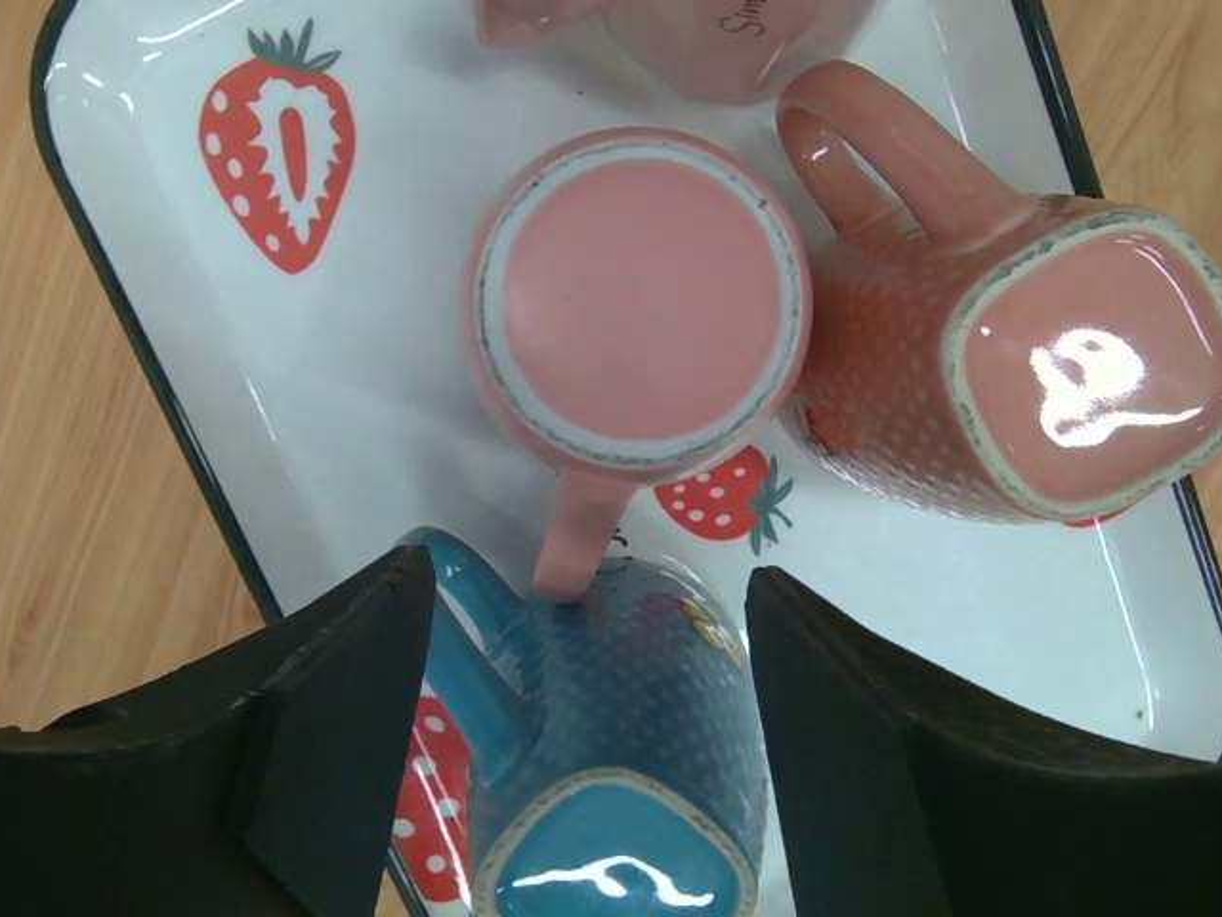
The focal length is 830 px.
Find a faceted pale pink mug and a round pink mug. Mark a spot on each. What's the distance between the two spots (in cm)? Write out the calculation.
Faceted pale pink mug: pixel (1028, 383), depth ≈ 14.3 cm
Round pink mug: pixel (634, 304), depth ≈ 14.3 cm
Offset across the image ≈ 7.0 cm
Depth offset = 14.3 − 14.3 = 0.0 cm
Distance = √(offset across the image² + depth offset²) = √(7.0² + 0.0²) = 7.0 cm
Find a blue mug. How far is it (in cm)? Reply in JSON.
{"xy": [602, 698], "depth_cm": 17.8}
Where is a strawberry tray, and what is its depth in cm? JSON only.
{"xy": [214, 148], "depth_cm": 24.0}
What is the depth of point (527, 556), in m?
0.258
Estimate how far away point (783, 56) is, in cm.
19.8
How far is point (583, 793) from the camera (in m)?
0.158
